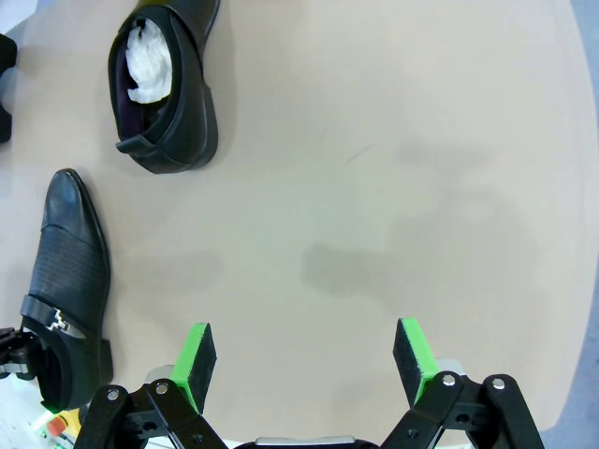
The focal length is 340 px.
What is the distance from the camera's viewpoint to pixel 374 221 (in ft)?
0.94

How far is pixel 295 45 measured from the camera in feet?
0.90

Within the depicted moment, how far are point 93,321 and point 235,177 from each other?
0.719 feet

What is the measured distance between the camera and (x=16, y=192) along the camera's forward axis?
0.35 metres

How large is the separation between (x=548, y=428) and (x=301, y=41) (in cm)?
51.1

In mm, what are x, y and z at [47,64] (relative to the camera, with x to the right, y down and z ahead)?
(-334, -221, 320)

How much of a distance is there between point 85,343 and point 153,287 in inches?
3.97

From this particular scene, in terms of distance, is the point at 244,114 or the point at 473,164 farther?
the point at 244,114

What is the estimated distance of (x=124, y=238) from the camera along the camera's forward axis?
32.7 cm

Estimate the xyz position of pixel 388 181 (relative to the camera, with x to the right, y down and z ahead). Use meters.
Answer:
(0.075, -0.042, 0.279)

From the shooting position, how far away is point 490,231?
0.884 ft

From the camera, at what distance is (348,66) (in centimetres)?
27.1

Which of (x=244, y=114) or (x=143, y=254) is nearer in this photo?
(x=244, y=114)

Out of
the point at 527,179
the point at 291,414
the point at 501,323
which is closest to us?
the point at 527,179

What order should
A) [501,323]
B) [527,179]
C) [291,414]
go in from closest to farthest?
[527,179] → [501,323] → [291,414]

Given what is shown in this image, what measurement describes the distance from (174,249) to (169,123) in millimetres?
139

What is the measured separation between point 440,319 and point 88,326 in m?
0.35

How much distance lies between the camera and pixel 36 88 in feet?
1.07

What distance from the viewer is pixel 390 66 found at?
0.870 feet

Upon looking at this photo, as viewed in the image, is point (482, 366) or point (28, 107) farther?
point (28, 107)

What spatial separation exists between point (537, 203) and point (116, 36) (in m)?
0.39

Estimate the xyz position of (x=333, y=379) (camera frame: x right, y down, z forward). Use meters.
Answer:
(0.033, 0.145, 0.311)

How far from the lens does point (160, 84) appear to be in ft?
0.82
